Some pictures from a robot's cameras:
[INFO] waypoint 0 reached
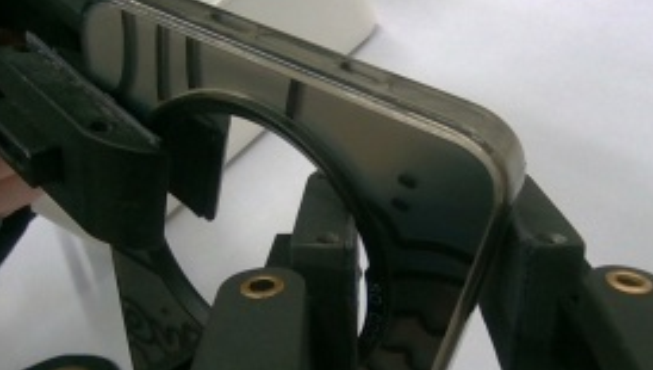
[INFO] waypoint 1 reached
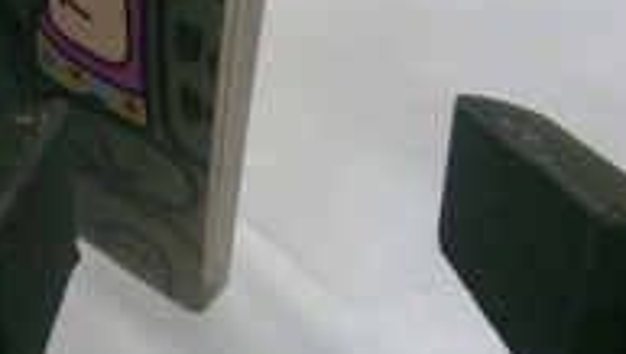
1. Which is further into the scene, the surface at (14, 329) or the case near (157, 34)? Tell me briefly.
Farther: the case near (157, 34)
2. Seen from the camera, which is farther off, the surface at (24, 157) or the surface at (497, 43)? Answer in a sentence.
The surface at (497, 43) sits farther back.
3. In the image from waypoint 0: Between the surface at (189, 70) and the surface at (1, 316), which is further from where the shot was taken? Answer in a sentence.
The surface at (1, 316), it's more distant.
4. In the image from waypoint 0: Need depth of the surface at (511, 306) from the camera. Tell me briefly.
3.1 inches, roughly.
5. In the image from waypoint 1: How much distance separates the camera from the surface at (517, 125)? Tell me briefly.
About 3.8 inches from the camera.
